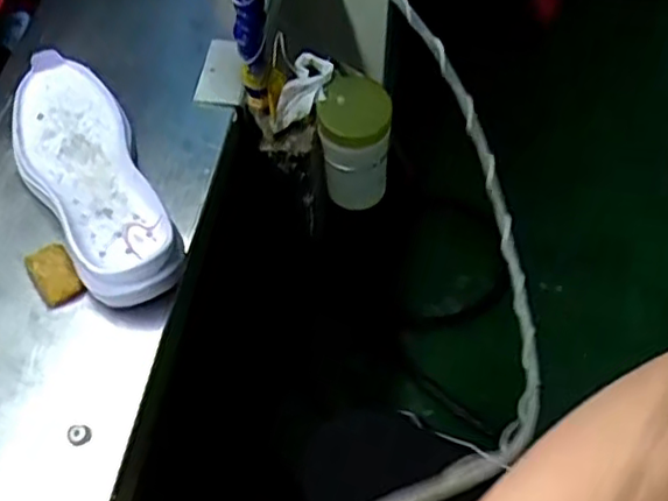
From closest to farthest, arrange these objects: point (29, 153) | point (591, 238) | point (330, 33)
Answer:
1. point (29, 153)
2. point (330, 33)
3. point (591, 238)

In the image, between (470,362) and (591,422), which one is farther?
(470,362)

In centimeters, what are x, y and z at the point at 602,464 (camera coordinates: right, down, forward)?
(13.0, 10.4, 37.1)

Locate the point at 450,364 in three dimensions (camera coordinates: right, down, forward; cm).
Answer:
(19.5, 19.0, 128.2)

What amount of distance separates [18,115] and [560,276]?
1.083 m

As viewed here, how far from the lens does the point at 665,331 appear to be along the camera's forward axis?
1803 millimetres

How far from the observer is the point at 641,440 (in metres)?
0.369

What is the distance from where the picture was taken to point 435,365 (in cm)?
128.5

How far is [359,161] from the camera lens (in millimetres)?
787

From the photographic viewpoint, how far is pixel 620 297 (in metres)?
1.640

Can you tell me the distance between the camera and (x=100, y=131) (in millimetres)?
682

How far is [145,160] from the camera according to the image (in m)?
0.688

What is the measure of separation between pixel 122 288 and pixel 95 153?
15.6 cm

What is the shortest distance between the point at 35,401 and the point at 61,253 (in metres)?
0.120

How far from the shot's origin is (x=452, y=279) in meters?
1.486

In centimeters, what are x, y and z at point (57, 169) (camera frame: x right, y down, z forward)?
(-23.6, -6.9, 65.8)

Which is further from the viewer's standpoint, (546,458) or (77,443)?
(77,443)

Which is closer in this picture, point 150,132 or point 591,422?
point 591,422

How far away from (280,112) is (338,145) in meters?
0.066

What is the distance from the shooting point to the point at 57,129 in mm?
679

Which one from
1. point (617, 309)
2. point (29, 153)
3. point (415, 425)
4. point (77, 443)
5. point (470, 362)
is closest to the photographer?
point (77, 443)

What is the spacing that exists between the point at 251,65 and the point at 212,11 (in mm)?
152

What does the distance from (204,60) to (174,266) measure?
0.261m
